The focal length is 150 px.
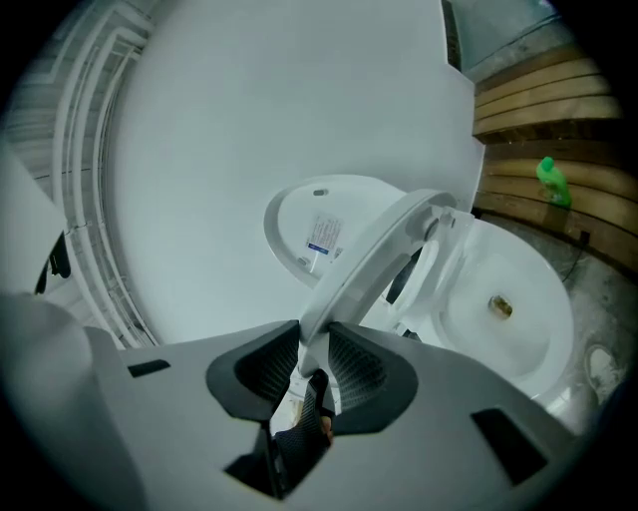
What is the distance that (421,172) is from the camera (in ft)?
1.482

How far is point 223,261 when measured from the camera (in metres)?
0.676

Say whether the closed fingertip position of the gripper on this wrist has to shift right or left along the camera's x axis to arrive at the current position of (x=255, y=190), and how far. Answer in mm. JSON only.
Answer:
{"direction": "left", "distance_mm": 226}

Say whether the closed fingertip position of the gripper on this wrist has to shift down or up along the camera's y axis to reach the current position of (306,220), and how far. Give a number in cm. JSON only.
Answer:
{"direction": "up", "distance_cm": 16.7}

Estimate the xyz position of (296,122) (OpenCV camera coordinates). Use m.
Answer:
(-0.068, -0.458, 0.432)

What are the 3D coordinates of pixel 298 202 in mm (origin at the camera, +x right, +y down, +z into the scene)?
(-62, -178, 520)

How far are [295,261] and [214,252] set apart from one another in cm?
43.4

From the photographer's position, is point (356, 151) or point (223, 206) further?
point (223, 206)

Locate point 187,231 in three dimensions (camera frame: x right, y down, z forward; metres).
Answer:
(-0.681, -0.112, 0.657)

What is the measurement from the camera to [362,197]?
451 mm

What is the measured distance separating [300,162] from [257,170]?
0.169m

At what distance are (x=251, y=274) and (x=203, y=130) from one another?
71.5cm

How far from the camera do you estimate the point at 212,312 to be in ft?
2.810

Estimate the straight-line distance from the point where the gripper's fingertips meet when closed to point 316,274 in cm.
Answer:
46.9

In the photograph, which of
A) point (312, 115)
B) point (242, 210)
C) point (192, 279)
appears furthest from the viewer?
point (192, 279)

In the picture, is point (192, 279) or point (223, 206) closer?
point (223, 206)

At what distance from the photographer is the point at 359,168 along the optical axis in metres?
0.475

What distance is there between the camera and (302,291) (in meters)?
0.670

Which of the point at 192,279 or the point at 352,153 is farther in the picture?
the point at 192,279

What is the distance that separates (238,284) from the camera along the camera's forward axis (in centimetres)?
71.2

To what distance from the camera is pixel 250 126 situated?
0.450m

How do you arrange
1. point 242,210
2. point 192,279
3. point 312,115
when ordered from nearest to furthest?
point 312,115
point 242,210
point 192,279

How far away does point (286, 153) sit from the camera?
1.562ft

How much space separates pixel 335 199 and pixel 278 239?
0.857ft

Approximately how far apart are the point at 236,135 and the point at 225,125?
8.3 cm

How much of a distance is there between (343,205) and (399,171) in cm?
25.1

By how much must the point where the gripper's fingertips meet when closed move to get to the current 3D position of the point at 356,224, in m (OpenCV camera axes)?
(0.141, -0.146, 0.378)
